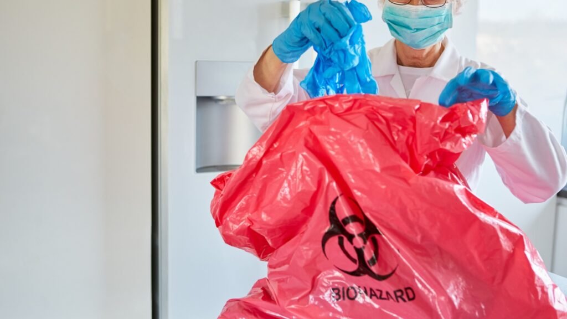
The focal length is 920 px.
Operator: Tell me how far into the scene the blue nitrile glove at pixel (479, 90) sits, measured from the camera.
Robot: Estimated at 208.6 centimeters.
